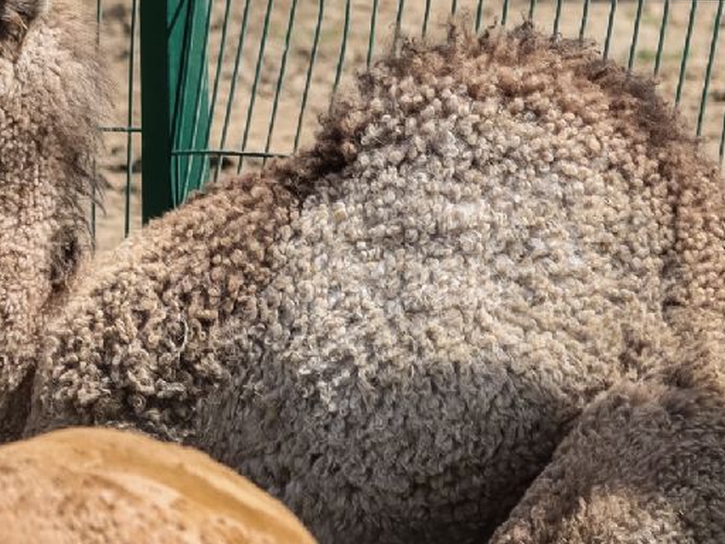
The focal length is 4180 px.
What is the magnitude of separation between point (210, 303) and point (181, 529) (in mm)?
5138

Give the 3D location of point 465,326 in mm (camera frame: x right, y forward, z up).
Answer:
(254, 10352, -135)

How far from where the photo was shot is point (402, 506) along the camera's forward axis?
34.3 ft

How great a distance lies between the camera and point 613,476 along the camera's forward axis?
983cm

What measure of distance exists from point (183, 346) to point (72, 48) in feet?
4.17

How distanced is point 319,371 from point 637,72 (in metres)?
1.55

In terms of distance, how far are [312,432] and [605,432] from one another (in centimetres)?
86

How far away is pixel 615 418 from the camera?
1002 centimetres

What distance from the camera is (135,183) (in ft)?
65.4

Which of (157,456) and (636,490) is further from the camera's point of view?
(636,490)

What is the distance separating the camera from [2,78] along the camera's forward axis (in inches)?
447

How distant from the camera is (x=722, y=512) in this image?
9741 mm

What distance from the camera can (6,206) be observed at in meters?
11.4

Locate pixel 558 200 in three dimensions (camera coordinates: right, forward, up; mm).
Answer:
(497, 10613, 181)

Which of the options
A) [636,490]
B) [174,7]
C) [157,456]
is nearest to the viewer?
[157,456]

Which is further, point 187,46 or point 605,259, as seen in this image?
point 187,46

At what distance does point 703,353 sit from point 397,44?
159cm

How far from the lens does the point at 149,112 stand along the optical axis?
13049 mm

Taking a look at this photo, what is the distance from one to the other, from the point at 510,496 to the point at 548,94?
3.54ft

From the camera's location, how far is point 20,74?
11.4 meters

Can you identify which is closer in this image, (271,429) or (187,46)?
(271,429)

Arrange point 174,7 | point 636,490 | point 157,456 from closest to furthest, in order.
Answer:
point 157,456, point 636,490, point 174,7

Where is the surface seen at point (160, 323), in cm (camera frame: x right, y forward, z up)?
(-52, 1081, -13)
